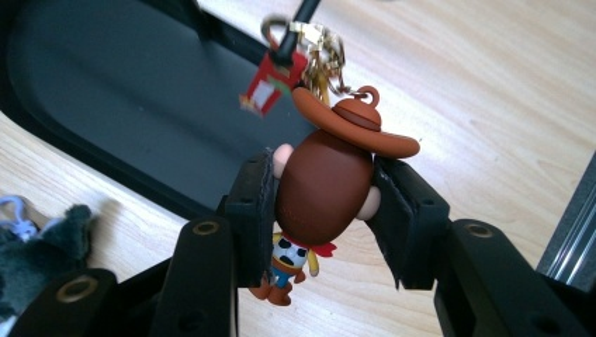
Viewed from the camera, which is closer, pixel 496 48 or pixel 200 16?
pixel 200 16

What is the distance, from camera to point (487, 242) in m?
0.065

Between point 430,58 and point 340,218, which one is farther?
point 430,58

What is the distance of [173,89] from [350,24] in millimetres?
170

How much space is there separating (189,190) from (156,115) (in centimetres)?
7.1

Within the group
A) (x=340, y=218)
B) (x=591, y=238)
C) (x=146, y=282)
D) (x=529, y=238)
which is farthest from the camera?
(x=591, y=238)

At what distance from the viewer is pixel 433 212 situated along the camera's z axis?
73 millimetres

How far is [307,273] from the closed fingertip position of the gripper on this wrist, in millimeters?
184

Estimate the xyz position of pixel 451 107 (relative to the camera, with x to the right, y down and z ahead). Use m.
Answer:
(0.144, -0.057, 0.283)

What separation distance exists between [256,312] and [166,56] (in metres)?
0.240

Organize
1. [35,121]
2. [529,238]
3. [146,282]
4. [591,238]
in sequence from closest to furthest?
1. [146,282]
2. [35,121]
3. [529,238]
4. [591,238]

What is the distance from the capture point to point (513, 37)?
0.287 metres

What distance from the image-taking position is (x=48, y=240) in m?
0.237

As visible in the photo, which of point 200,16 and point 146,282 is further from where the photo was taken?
point 200,16

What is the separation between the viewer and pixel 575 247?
964 millimetres

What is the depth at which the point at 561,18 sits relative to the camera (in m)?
0.290

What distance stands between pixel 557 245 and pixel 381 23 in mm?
1081

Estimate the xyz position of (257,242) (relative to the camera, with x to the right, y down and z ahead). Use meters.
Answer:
(-0.010, 0.018, 0.075)

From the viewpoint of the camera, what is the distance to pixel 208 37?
10.56 inches

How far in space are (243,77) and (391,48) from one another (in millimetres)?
138

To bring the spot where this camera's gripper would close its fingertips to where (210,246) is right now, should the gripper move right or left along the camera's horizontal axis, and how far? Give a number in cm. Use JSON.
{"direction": "left", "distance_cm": 2.7}

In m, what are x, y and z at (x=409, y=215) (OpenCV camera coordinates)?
(0.028, 0.012, 0.075)

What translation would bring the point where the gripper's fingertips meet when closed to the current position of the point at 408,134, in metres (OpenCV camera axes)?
(0.093, -0.038, 0.169)

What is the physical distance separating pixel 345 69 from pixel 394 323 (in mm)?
237

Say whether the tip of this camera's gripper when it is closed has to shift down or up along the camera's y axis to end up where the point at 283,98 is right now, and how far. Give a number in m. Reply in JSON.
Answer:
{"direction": "up", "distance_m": 0.068}

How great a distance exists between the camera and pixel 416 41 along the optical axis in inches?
11.13

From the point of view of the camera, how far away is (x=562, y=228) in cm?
96.0
